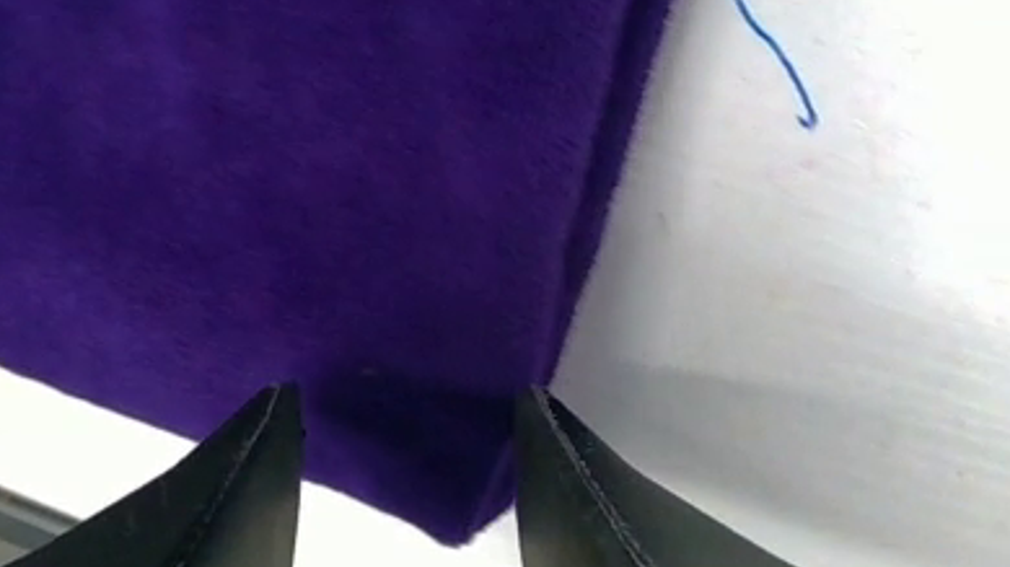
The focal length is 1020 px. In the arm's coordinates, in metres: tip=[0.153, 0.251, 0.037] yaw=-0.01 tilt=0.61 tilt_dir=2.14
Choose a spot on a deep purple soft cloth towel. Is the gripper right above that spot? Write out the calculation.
Deep purple soft cloth towel: at (200, 9)
Spot straight below the gripper: (440, 370)
Offset right in the picture ≈ -0.037 m
Offset up in the picture ≈ 0.056 m
Picture right, in the arm's axes = (cos(yaw), sin(yaw)) = (cos(-0.01), sin(-0.01)) = (1.000, -0.010)
Picture up, in the arm's axes = (-sin(yaw), cos(yaw)) = (0.010, 1.000)
Move = offset right × picture right + offset up × picture up = -0.037 × (1.000, -0.010) + 0.056 × (0.010, 1.000) = (-0.036, 0.056) m
Target = tip + move = (0.153, 0.251) + (-0.036, 0.056) = (0.117, 0.307) m
Length of the move = √((-0.036)² + 0.056²) = 0.067 m
Lined up (within 0.02 m)? 0.067 ≥ 0.02, so no
